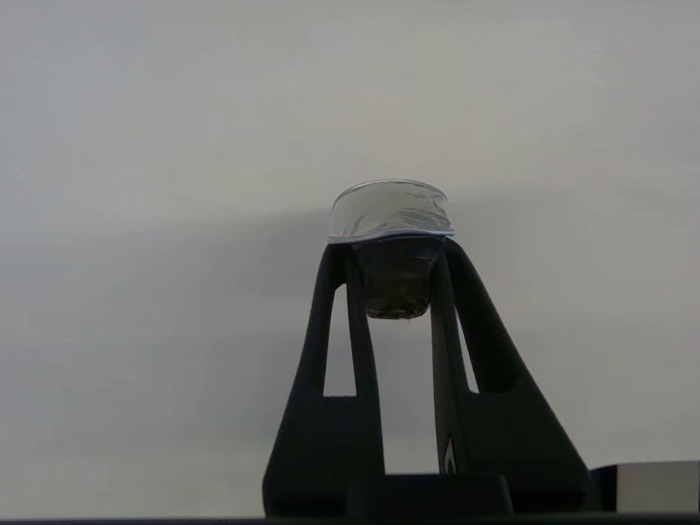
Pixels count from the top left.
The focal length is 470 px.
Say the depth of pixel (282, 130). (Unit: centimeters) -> 17.9 centimeters
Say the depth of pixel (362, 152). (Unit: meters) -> 0.178 meters
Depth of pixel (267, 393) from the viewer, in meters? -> 0.203 meters
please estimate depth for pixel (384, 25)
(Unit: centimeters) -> 16.8 centimeters
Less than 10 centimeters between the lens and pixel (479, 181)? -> no
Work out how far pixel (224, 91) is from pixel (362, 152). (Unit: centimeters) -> 5.7 centimeters
